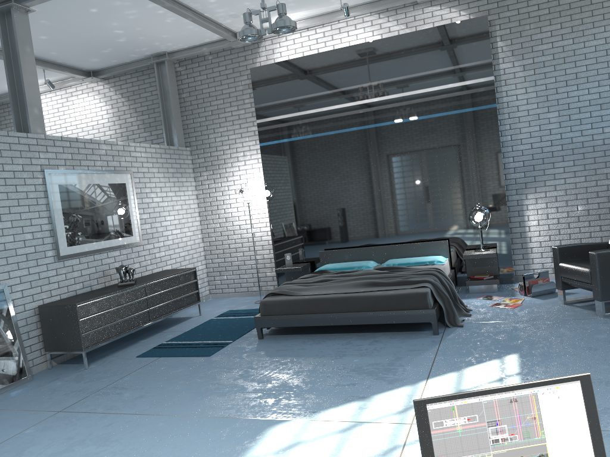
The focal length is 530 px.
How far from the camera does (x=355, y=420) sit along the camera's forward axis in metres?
3.37

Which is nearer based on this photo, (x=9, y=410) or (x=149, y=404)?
(x=149, y=404)

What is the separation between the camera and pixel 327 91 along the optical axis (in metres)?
7.58

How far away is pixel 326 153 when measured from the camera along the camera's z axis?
767 centimetres

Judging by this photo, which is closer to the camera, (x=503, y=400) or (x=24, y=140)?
(x=503, y=400)

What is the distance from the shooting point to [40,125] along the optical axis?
19.2 ft

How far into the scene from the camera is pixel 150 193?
7.51m

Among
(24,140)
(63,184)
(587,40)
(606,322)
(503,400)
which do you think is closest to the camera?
(503,400)

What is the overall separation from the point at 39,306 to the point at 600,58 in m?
7.09

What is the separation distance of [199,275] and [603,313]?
5727 millimetres

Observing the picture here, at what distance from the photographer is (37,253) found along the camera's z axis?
5.60 m

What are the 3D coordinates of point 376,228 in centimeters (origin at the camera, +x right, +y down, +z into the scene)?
(102, 0, 752)

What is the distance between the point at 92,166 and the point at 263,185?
263cm

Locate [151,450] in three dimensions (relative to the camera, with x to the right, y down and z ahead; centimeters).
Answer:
(-96, 139, 330)

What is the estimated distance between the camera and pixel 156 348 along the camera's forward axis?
5782mm

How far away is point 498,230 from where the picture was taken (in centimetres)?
696

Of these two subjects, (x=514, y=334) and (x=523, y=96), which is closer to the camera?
(x=514, y=334)

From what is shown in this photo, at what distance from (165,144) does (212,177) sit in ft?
2.92

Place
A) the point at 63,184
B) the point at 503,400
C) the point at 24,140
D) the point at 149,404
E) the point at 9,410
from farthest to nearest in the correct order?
the point at 63,184, the point at 24,140, the point at 9,410, the point at 149,404, the point at 503,400

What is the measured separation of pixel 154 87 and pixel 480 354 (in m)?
6.79

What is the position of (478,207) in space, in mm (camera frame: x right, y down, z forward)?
(2232, -264, 6790)

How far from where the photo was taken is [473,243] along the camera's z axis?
7.08 m

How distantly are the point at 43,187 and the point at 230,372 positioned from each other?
9.83 feet
